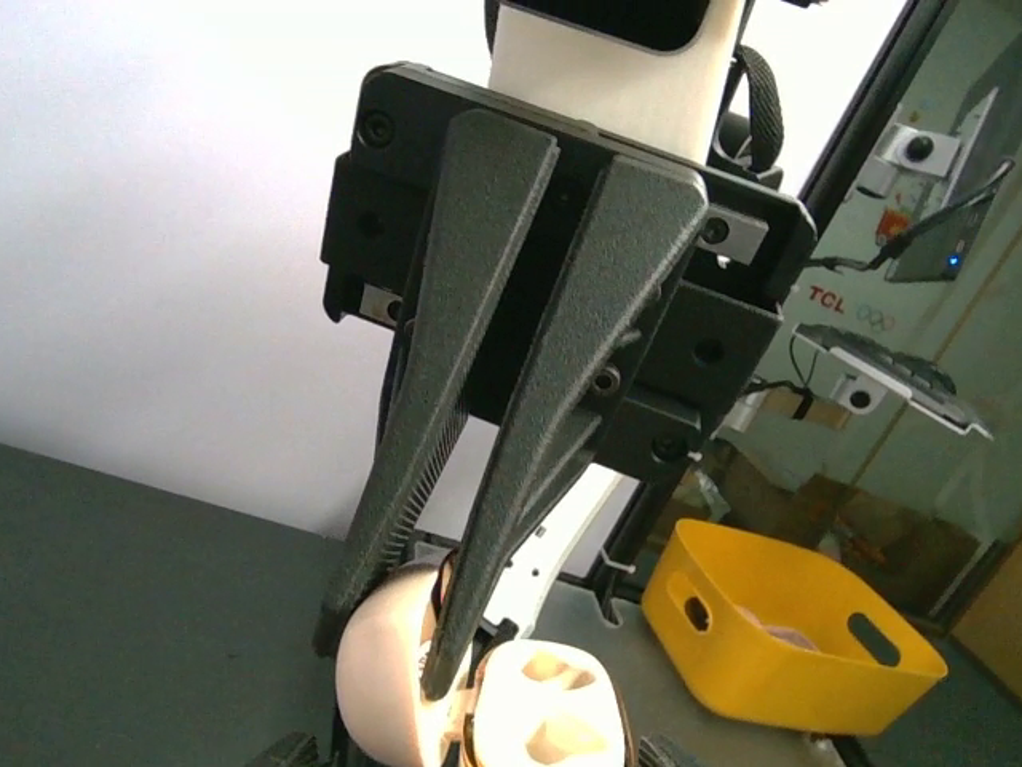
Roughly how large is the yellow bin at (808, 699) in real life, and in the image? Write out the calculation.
Real size ~ 31.5 cm
Opposite edges: (645, 596), (935, 683)
Size in pixels = sqrt((935 - 645)**2 + (683 - 596)**2) = 303 px
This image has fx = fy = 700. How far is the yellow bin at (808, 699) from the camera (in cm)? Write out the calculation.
Distance = focal length * real size / size in pixels = 700 * 31.5 / 303 = 72.8 cm
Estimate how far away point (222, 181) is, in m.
0.640
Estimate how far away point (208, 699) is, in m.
0.493
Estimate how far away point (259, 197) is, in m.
0.649
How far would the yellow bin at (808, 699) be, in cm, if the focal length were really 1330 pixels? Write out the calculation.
Distance = focal length * real size / size in pixels = 1330 * 31.5 / 303 = 138.3 cm
